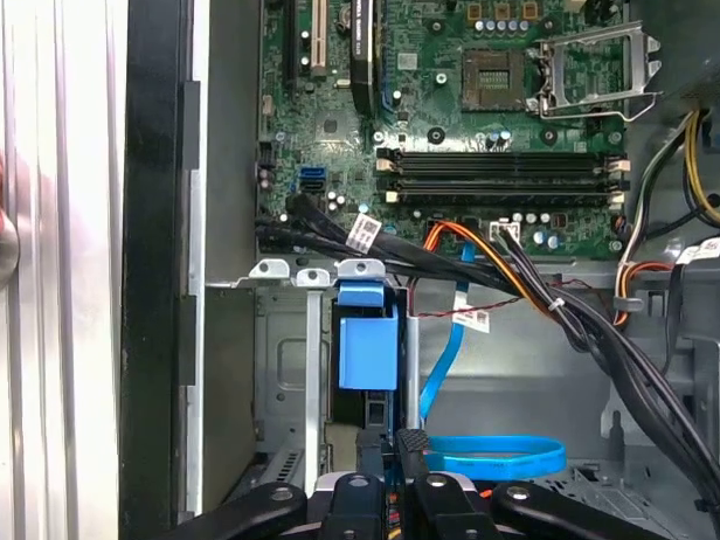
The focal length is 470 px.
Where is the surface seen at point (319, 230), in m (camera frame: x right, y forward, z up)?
(-0.023, 0.262, 0.022)

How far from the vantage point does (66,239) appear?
343 mm

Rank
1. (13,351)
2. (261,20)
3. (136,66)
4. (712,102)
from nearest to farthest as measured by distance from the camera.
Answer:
(136,66)
(712,102)
(261,20)
(13,351)

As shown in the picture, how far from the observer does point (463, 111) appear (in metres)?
0.311

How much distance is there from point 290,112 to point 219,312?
149 mm

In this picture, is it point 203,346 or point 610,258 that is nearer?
point 203,346

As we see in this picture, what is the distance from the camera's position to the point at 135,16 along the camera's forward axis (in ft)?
0.524

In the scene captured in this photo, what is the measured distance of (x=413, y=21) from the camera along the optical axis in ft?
1.037

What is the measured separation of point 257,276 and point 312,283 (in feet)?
0.067

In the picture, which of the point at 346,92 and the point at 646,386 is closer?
the point at 646,386

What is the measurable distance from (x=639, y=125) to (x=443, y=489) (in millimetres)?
308

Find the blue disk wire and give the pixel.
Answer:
(491, 456)

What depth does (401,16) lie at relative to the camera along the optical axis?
1.040 ft

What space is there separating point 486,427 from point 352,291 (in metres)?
0.207

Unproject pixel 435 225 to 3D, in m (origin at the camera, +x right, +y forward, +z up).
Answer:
(0.046, 0.286, 0.028)

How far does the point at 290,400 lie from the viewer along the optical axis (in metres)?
0.326

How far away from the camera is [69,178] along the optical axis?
0.344 meters

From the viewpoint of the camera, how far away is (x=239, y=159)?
10.66 inches

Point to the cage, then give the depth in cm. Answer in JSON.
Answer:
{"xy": [282, 351], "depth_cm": 32.8}
